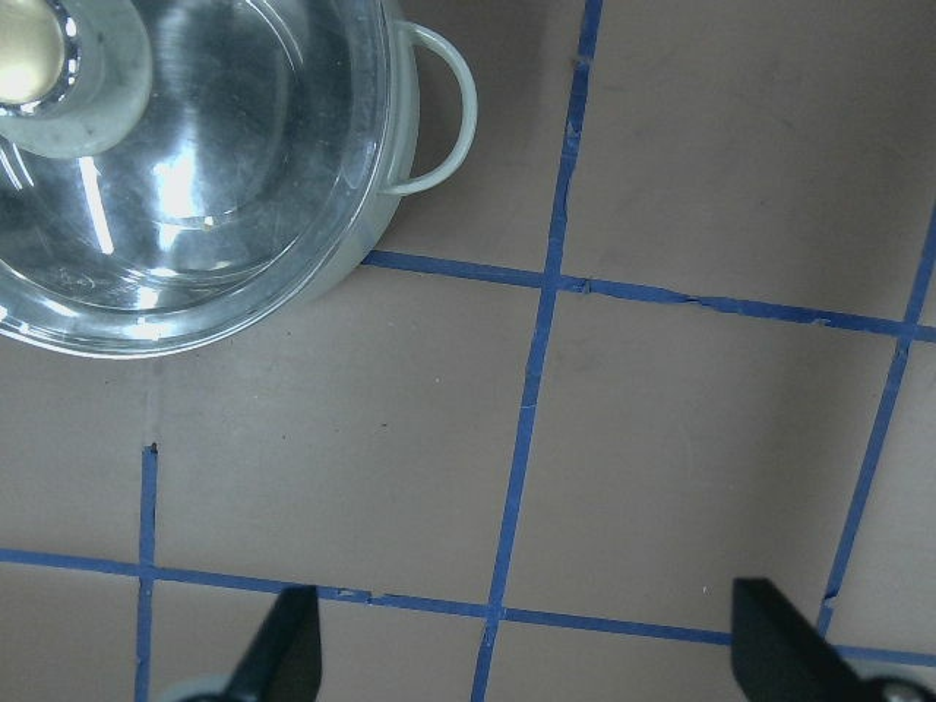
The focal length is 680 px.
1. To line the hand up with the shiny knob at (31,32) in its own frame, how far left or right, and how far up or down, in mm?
left: 153 mm and up: 153 mm
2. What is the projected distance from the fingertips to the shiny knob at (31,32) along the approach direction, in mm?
73 mm
